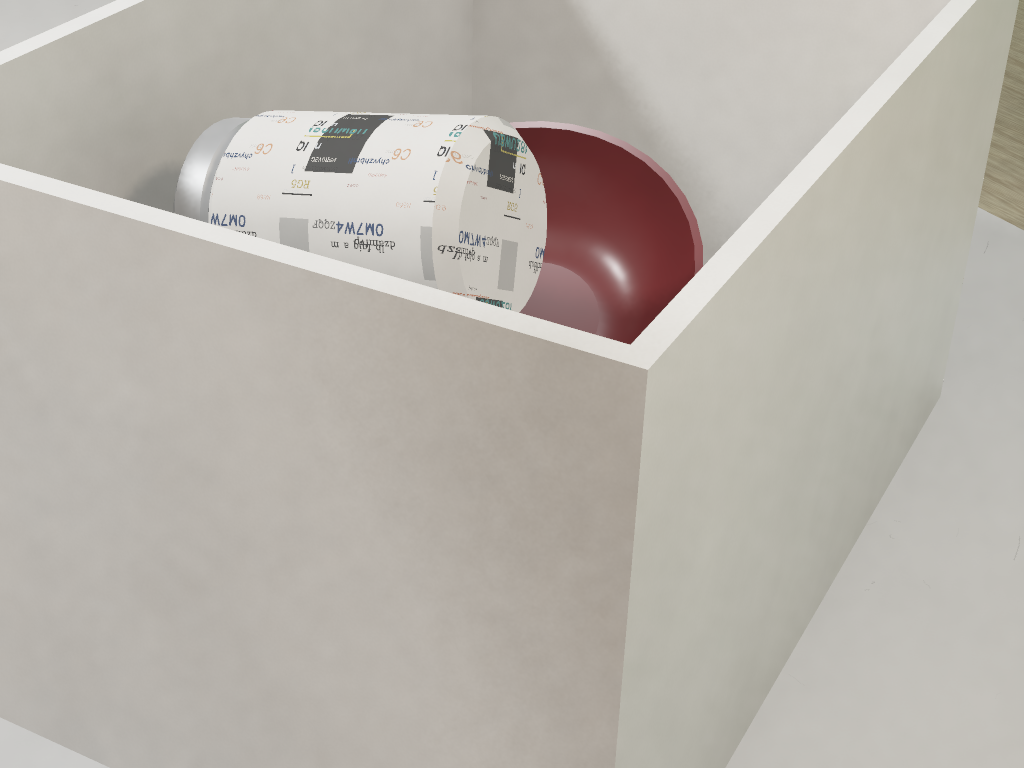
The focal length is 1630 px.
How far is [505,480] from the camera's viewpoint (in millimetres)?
409

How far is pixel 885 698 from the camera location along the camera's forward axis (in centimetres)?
60.0

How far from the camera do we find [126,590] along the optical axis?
507mm

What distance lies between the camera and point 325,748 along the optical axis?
49.7 centimetres

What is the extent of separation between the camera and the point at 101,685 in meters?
0.539

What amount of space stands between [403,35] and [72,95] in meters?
0.219

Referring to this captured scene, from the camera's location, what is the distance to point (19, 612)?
21.34 inches

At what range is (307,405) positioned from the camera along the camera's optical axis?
0.430 metres

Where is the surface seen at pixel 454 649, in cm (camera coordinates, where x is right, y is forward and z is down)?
(-1.6, 44.8, 7.3)

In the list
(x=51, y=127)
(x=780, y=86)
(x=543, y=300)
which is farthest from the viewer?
(x=780, y=86)

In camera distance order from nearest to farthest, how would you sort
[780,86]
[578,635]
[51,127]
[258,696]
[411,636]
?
[578,635] → [411,636] → [258,696] → [51,127] → [780,86]

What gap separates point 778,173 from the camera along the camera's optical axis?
0.751 meters

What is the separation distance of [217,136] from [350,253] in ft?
0.249

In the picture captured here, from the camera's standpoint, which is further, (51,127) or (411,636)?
(51,127)

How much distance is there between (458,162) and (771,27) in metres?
0.264

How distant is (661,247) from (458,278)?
127 millimetres

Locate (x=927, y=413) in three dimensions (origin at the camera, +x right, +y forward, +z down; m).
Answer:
(0.192, 0.754, 0.014)

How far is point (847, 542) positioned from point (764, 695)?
93 mm

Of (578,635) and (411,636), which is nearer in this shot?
(578,635)

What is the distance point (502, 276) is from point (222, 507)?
4.98 inches

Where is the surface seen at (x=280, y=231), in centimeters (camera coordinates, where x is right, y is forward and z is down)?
(-7.5, 53.0, -5.0)

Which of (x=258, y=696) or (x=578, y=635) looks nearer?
(x=578, y=635)

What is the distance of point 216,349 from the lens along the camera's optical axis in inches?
17.18
